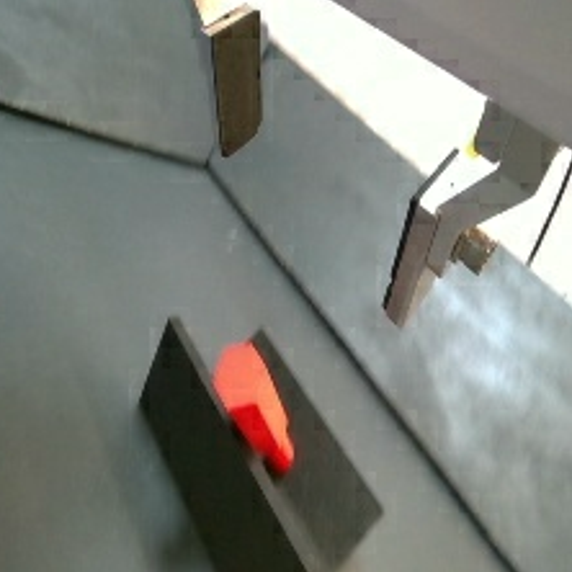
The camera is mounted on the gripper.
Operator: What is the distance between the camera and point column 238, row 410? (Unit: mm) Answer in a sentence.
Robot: From where the picture was taken, point column 238, row 410 is about 163 millimetres away.
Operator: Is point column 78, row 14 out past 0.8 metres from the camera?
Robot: No
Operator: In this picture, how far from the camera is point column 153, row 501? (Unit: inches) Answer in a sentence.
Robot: From where the picture was taken, point column 153, row 501 is about 7.9 inches away.
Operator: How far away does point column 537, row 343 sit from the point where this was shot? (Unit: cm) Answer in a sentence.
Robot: Relative to the camera, point column 537, row 343 sits at a depth of 39.3 centimetres.
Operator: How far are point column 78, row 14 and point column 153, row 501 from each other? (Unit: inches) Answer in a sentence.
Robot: In the real scene, point column 78, row 14 and point column 153, row 501 are separated by 15.3 inches, point to point.
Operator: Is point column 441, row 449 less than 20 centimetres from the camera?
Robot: No
